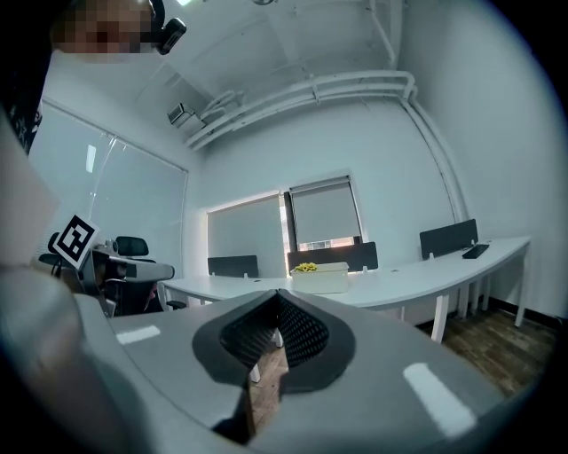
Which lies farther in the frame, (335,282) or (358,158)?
(358,158)

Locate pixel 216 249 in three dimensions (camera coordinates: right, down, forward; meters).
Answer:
(-0.942, 0.354, 1.793)

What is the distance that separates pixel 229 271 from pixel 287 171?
1339 millimetres

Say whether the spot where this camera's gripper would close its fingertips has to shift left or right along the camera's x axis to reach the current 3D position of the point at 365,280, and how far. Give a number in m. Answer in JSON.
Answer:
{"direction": "right", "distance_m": 0.576}

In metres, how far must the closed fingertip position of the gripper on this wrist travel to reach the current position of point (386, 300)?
0.665

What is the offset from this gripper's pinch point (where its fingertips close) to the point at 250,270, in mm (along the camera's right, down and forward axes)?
(-337, 439, 1266)

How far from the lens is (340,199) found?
1400 mm

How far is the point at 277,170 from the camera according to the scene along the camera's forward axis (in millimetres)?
1505

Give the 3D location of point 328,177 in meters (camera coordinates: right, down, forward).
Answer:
(0.512, -0.527, 1.408)

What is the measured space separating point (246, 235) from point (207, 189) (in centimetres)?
100.2

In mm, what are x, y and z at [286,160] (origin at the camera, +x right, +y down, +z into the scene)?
(39, -752, 1485)

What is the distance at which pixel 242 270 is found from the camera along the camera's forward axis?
140.5 cm

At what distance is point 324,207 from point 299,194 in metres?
0.334

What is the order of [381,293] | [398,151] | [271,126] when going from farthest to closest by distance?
[271,126]
[398,151]
[381,293]

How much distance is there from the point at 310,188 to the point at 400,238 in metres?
1.065

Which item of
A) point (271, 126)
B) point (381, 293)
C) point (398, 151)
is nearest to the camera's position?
point (381, 293)

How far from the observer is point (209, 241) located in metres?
1.862

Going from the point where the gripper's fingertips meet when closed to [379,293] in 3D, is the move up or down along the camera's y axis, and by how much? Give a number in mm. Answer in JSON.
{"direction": "down", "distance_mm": 297}

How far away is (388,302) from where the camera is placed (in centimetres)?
46.6

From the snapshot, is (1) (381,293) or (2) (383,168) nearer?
(1) (381,293)

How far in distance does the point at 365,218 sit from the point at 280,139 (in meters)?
1.387

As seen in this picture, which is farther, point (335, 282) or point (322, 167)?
point (322, 167)

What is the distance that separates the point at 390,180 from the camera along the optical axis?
1.079 metres

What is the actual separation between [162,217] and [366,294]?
2.131 meters

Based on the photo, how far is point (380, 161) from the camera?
44.60 inches

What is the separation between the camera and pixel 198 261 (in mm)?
1706

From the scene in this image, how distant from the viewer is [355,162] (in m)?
1.219
